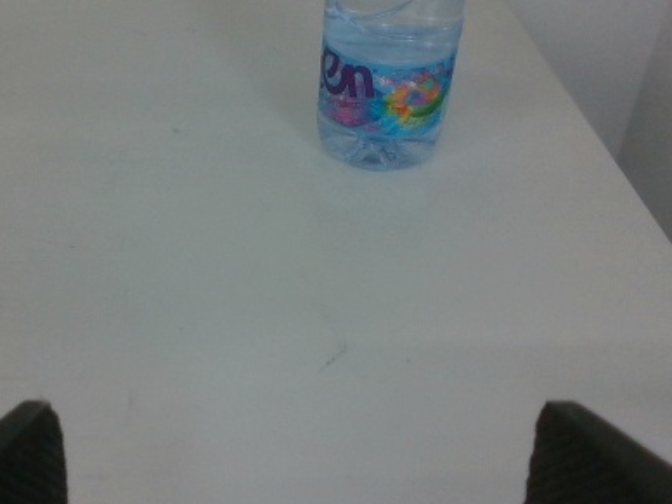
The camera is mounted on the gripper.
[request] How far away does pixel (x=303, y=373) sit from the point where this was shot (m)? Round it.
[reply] 0.30
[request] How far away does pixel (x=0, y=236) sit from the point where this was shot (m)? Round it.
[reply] 0.34
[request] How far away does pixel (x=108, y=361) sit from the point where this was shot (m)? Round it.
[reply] 0.29
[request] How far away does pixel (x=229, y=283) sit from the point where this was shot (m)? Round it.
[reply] 0.33
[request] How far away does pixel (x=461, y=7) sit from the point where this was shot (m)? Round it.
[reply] 0.36
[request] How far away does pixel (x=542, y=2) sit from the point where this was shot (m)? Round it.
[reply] 0.62
